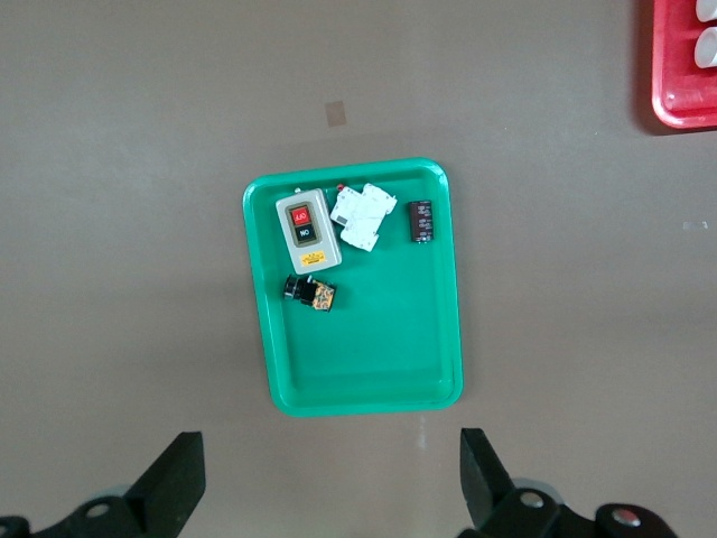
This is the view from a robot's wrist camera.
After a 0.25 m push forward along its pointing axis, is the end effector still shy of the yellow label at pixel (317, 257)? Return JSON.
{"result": true}
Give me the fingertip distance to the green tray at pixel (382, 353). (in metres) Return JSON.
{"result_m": 0.447}
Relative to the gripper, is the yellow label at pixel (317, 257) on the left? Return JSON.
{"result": true}
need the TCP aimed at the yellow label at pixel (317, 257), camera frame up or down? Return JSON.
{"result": "up"}
